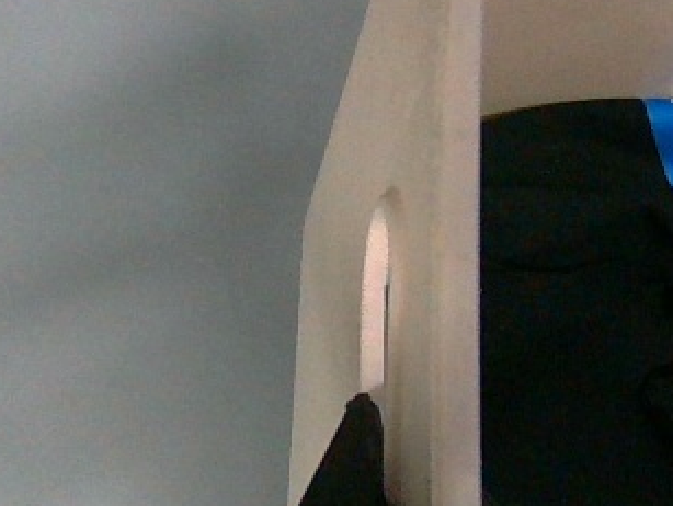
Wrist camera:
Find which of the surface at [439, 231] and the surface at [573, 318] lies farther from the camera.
The surface at [573, 318].
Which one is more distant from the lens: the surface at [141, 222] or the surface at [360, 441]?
The surface at [141, 222].
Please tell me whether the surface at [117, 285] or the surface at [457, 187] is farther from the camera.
The surface at [117, 285].
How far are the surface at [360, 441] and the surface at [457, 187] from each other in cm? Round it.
3 cm.
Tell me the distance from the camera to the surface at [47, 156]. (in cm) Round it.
33 cm.
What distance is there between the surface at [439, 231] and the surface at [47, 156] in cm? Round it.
29 cm.
